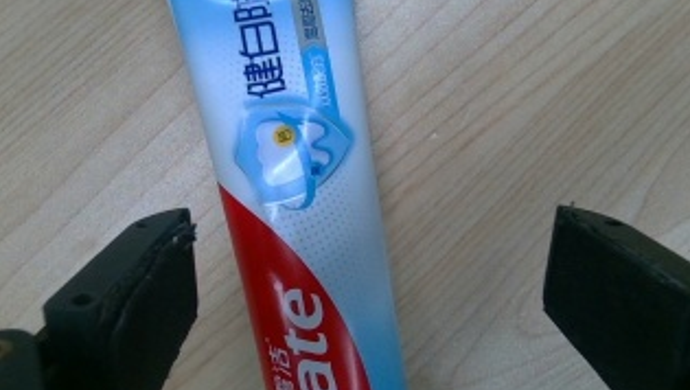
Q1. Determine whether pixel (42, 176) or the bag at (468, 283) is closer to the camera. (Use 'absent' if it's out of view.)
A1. absent

